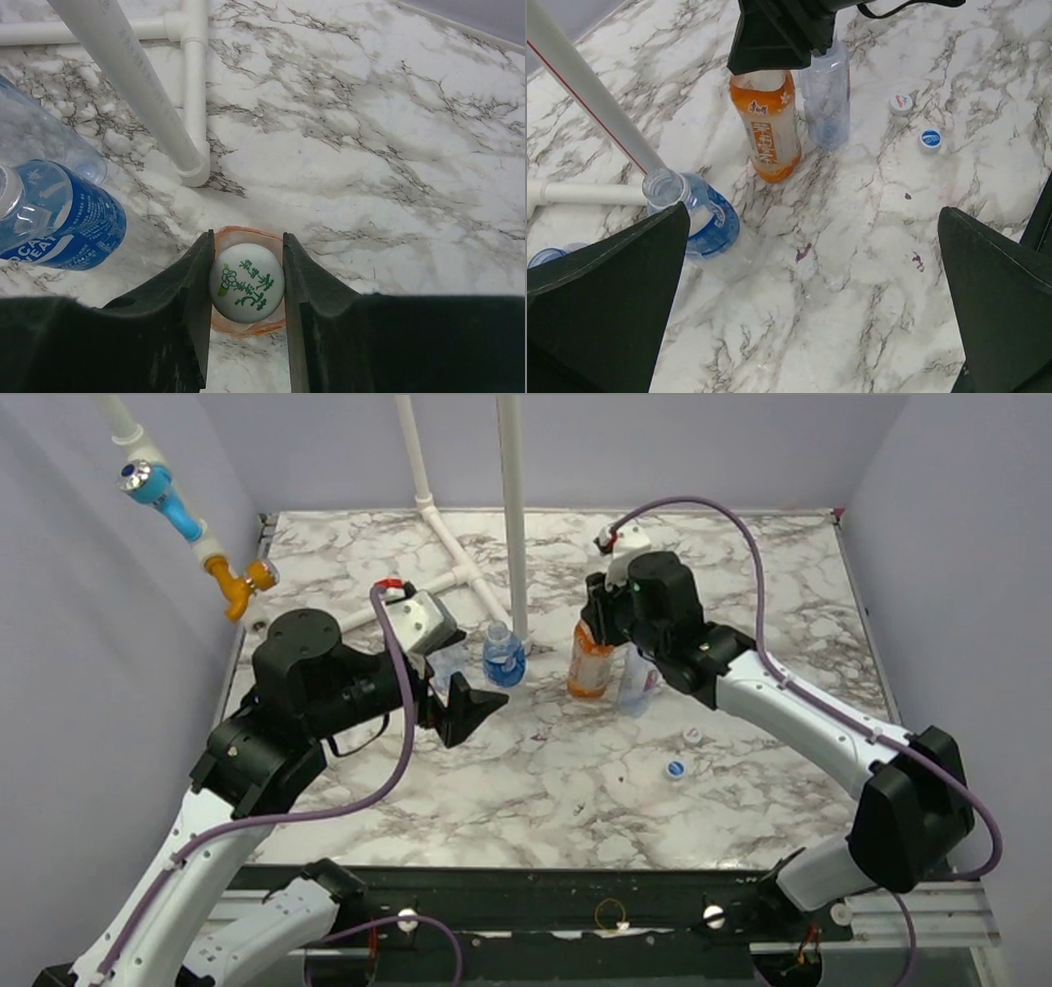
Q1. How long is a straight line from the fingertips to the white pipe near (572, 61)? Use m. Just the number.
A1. 0.250

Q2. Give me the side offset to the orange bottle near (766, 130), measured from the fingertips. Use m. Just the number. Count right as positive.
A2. -0.061

